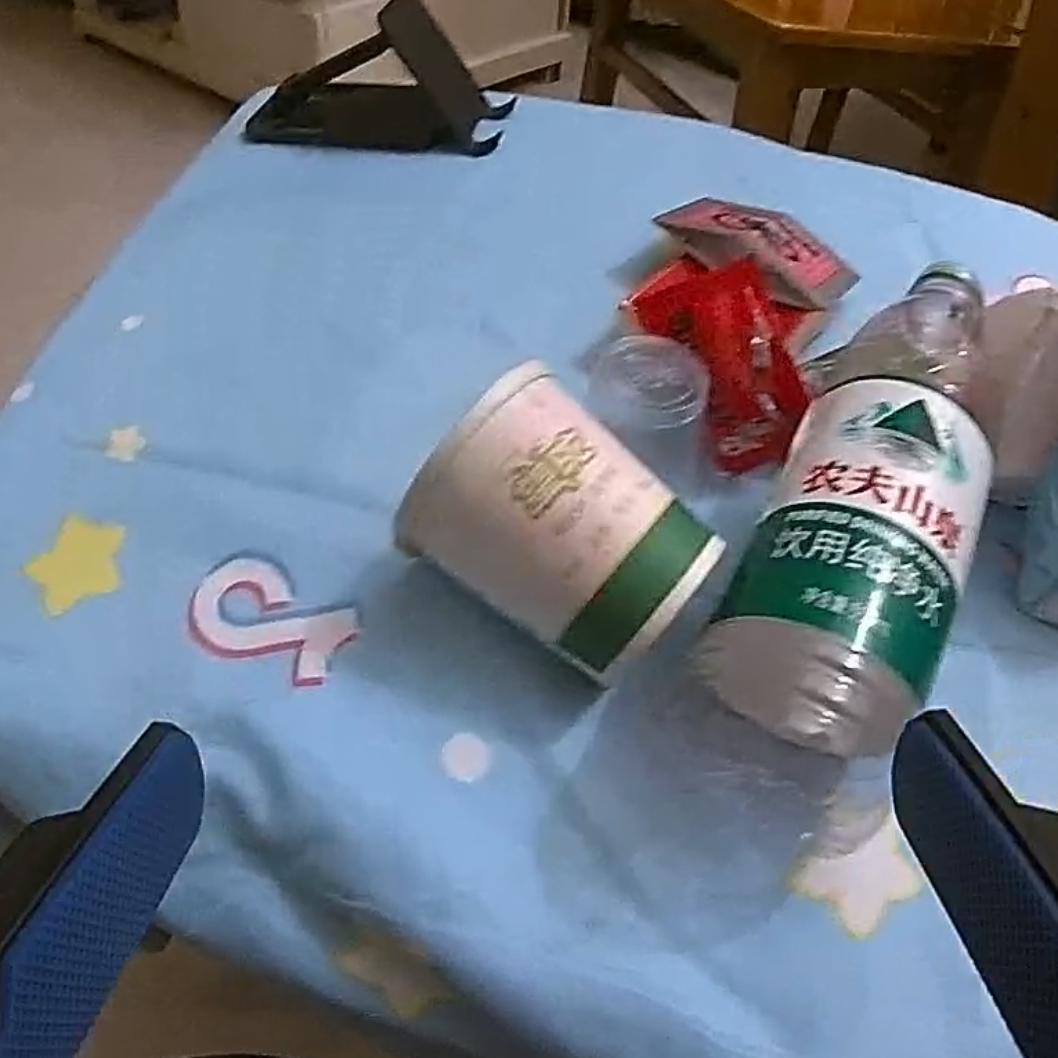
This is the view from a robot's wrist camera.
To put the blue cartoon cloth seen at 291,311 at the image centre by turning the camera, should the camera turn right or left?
left
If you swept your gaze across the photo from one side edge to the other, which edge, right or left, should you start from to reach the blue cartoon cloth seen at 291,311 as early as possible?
left
